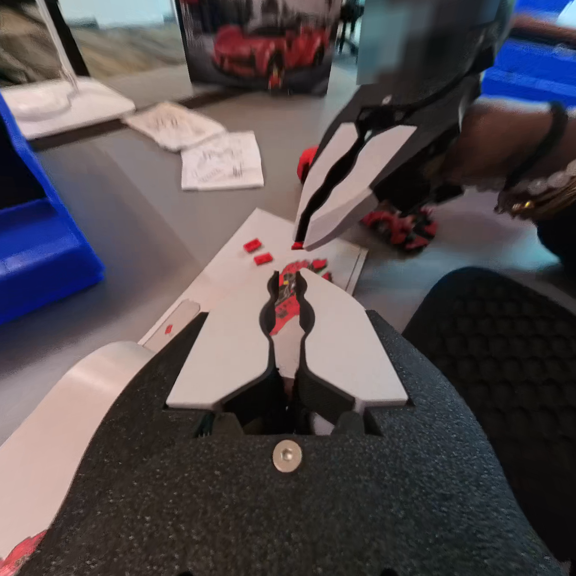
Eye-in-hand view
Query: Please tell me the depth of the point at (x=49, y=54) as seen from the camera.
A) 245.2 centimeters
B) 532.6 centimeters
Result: A)
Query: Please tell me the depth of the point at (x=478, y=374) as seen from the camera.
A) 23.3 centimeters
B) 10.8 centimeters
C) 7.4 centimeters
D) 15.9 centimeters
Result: D)
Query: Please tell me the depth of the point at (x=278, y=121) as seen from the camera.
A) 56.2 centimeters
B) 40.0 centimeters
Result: B)
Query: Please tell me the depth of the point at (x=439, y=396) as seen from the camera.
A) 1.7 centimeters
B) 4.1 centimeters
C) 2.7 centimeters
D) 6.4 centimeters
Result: D)
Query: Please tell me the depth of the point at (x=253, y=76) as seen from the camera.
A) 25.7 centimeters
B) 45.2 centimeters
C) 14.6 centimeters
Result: B)
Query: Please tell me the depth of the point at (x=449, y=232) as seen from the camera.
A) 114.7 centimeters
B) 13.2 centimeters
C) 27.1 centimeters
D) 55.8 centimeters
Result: C)
